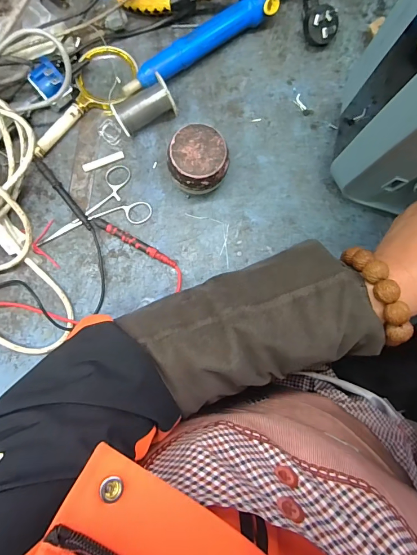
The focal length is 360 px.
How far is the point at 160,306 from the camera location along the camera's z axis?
30.1 cm

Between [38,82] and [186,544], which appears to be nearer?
[186,544]

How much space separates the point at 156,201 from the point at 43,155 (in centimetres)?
13.3

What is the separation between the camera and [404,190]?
13.14 inches

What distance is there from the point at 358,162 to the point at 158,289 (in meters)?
0.231

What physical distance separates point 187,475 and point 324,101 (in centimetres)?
40.9

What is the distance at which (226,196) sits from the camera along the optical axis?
40.2 cm

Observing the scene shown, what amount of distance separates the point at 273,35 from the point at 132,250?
0.304 m

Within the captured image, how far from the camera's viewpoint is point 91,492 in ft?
0.508

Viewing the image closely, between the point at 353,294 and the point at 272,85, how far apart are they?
0.931 ft

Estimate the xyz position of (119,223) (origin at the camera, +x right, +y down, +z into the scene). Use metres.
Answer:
(-0.098, -0.059, 0.393)

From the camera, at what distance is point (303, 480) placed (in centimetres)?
24.9

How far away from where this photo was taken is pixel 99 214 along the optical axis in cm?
39.4

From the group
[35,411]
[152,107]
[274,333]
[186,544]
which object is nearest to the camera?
[186,544]

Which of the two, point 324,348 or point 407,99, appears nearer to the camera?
point 407,99

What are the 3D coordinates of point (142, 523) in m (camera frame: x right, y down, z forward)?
(-0.029, 0.110, 0.160)

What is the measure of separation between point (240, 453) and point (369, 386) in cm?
40.0

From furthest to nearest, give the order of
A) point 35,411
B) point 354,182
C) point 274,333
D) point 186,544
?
point 354,182 → point 274,333 → point 35,411 → point 186,544

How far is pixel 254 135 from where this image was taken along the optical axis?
1.345 feet

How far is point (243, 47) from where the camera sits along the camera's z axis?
0.421 m

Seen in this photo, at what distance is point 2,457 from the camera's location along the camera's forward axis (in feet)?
0.650

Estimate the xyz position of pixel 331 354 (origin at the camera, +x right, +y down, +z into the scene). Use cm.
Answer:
(9.8, 6.2, 28.6)

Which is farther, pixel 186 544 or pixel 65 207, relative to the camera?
pixel 65 207
